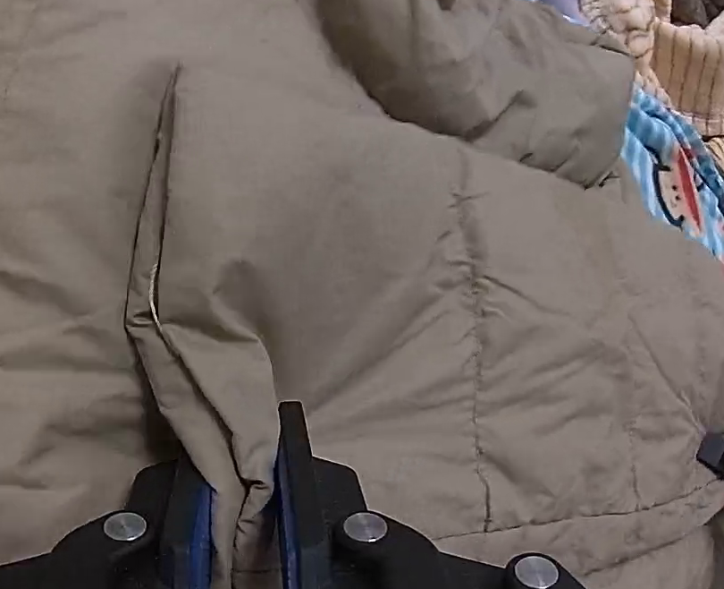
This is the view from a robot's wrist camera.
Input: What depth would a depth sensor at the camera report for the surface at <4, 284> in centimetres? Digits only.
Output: 9.2
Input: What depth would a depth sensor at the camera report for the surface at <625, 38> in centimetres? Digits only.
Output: 43.2
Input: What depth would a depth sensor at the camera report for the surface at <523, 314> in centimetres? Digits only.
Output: 16.6
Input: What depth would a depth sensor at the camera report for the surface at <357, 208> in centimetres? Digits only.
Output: 13.2
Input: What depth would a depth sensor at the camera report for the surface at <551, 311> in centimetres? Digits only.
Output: 17.5
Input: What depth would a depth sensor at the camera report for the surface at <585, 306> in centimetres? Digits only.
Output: 19.2
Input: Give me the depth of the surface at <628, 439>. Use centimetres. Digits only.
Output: 19.8
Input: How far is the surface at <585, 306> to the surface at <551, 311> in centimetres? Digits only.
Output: 2.6
